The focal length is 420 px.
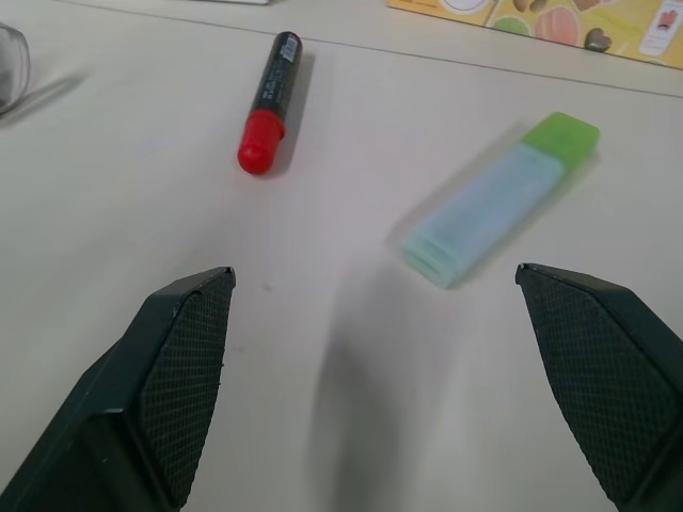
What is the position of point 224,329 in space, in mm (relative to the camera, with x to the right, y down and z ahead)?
(-25, 17, 95)

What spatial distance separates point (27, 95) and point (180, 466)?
261 millimetres

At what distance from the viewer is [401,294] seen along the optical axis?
0.494ft

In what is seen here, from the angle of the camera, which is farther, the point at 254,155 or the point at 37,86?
the point at 37,86

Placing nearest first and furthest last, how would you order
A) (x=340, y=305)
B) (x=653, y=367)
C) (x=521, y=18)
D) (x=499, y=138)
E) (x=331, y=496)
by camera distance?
(x=653, y=367), (x=331, y=496), (x=340, y=305), (x=499, y=138), (x=521, y=18)

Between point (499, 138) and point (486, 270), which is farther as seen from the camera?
point (499, 138)

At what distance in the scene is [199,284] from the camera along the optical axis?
81 mm

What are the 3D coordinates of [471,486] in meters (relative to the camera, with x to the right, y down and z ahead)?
(0.035, 0.060, 0.108)

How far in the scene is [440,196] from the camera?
18.5 cm

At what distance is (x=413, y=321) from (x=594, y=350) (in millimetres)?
73

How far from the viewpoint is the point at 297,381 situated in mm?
127

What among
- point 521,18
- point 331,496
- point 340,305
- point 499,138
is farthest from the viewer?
point 521,18

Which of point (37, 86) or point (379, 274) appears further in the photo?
point (37, 86)

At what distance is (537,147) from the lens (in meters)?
0.19

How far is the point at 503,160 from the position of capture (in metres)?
0.19

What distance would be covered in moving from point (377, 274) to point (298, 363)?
0.04m

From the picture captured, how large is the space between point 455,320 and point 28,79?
0.898 ft

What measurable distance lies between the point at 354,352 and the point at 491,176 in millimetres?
101

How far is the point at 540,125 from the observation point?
20.2cm

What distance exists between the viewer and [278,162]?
0.20m

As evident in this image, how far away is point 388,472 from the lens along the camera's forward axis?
0.11 meters

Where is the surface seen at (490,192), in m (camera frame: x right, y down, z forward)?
(0.065, -0.027, 0.178)

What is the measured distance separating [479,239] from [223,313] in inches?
4.25
